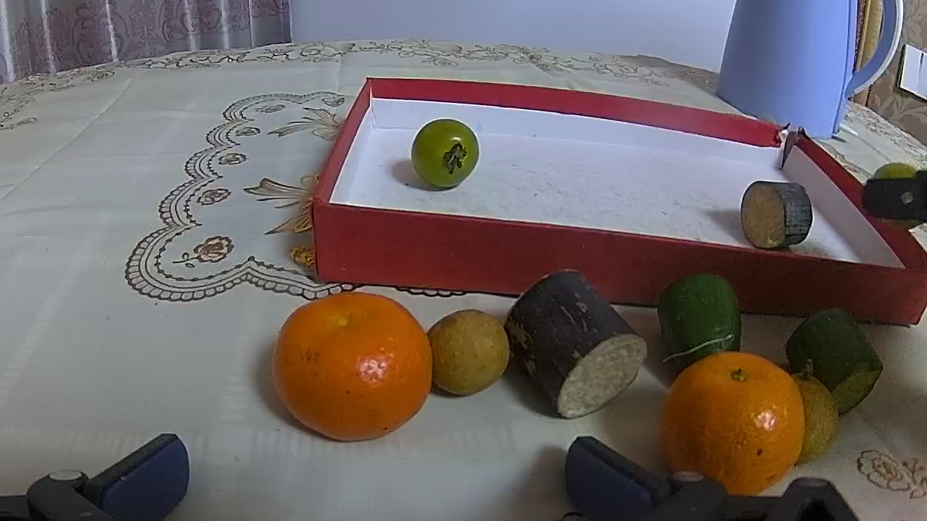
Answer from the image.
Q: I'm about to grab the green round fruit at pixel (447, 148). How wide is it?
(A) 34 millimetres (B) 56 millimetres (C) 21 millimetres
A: A
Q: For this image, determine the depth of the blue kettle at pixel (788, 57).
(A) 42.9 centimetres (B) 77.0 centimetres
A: A
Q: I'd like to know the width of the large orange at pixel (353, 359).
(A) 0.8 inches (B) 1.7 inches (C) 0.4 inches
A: B
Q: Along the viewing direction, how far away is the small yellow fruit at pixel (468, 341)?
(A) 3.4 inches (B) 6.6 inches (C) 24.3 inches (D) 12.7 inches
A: B
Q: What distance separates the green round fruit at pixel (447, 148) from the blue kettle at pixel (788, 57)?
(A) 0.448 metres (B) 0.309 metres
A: A
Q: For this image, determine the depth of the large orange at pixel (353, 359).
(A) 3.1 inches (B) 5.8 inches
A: B
